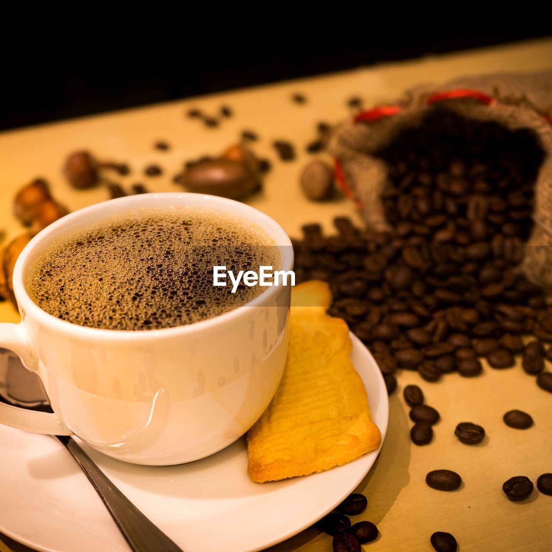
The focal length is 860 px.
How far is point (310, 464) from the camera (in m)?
0.250
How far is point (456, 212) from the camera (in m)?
0.388
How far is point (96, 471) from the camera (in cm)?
25.1
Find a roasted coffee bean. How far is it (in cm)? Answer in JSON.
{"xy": [443, 479], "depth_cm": 27.2}
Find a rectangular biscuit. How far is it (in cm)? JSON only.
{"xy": [313, 398], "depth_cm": 27.0}
